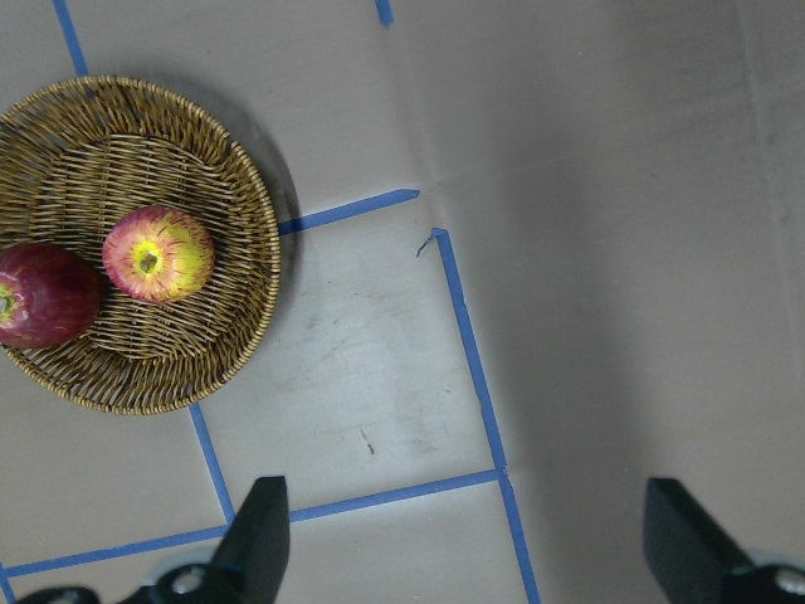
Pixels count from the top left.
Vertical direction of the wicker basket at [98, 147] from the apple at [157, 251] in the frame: up
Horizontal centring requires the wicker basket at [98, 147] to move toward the right.
